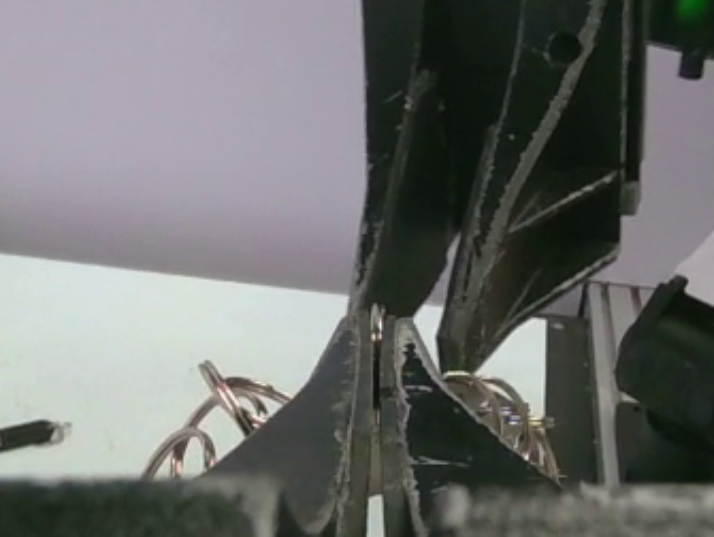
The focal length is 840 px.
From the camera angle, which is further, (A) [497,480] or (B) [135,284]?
(B) [135,284]

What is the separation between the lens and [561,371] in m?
0.702

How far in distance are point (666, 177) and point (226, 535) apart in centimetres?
79.9

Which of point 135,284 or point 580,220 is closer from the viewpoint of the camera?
point 580,220

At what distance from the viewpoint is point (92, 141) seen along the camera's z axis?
0.866m

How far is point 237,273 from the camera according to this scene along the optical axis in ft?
2.940

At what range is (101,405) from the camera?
63.3 cm

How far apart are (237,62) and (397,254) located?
64.0cm

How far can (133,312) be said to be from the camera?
758 mm

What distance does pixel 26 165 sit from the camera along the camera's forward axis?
0.895 m

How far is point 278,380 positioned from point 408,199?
48.2 centimetres

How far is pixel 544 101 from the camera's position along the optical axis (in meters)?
0.189

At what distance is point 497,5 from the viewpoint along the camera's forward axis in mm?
202

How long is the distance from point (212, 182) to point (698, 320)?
531 millimetres

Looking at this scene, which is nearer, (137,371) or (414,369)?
(414,369)

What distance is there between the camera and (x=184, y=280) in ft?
2.660

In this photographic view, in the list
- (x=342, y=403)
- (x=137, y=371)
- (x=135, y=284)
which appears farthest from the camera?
(x=135, y=284)

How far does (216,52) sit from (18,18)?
0.208 m

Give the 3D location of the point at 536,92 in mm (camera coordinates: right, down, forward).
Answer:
(41, -41, 190)

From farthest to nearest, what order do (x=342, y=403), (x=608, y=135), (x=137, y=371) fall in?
(x=137, y=371) > (x=608, y=135) > (x=342, y=403)

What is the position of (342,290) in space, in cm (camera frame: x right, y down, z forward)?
(-1.5, 2.3, 87.7)

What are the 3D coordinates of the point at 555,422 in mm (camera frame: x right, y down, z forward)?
(151, 118, 636)

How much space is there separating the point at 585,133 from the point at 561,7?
0.119 ft
